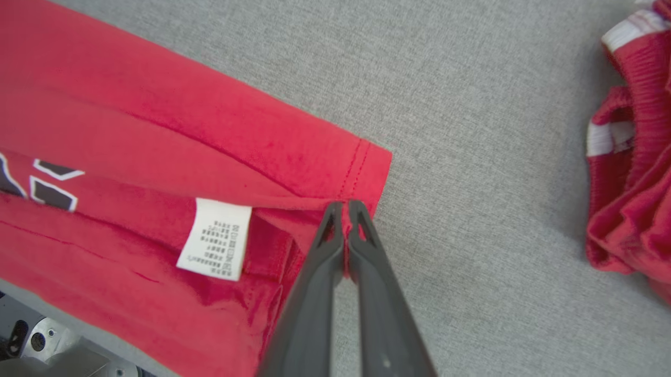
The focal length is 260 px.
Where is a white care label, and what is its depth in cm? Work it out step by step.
Location: (215, 238)
Edges: (207, 275), (222, 202)
Size in pixels = sqrt((222 - 207)^2 + (275 - 202)^2) = 75 px
True size ≈ 3.1 cm
Distance from the camera = focal length * true size / size in pixels = 260 * 3.1 / 75 = 10.7 cm
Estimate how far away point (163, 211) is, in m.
0.14
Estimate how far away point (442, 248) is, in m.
0.14
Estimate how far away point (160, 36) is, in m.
0.14
